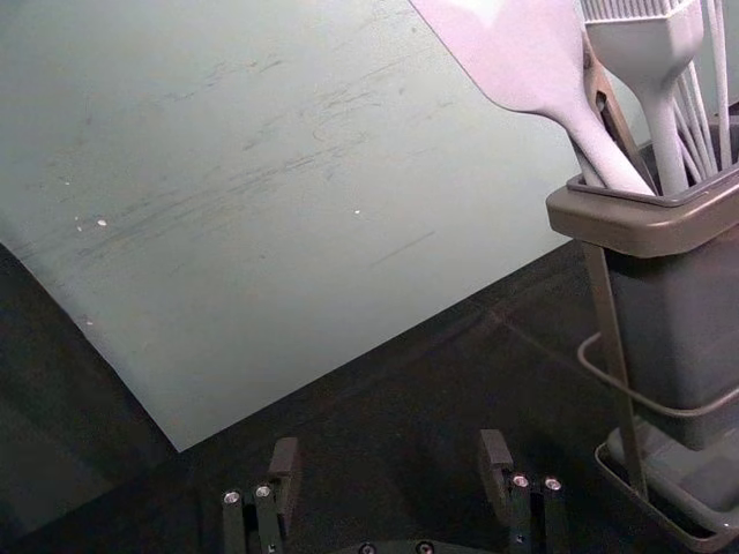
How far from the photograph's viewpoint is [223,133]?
1.954 feet

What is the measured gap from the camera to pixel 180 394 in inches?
26.63

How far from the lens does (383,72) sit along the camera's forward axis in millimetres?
641

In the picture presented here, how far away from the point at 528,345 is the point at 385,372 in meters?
0.12

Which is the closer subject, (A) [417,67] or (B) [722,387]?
(B) [722,387]

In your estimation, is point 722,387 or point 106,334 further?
point 106,334

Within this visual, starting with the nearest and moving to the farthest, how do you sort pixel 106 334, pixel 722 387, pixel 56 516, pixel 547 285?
pixel 722 387 < pixel 547 285 < pixel 56 516 < pixel 106 334

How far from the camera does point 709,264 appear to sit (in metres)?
0.15

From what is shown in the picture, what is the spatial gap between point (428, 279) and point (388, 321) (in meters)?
0.10

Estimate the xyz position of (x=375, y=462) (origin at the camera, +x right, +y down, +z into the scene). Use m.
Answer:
(0.003, 0.136, 0.321)

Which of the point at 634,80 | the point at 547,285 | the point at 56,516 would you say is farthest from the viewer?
the point at 56,516

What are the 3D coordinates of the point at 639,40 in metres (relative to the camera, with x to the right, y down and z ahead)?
(0.083, -0.071, 0.140)

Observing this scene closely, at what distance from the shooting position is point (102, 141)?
21.78 inches

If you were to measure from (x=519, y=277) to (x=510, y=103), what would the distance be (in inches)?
12.41

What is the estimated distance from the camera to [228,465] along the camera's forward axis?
0.38 meters

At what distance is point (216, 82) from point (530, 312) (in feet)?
1.54

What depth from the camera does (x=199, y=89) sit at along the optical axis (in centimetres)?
57.1

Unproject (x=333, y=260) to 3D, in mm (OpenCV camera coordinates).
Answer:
(-58, -15, 698)

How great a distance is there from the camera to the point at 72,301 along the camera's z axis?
0.59 metres

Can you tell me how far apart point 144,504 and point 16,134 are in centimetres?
44.6

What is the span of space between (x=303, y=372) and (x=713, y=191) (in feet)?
2.16

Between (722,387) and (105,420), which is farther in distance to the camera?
(105,420)

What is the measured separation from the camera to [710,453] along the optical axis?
0.22 meters
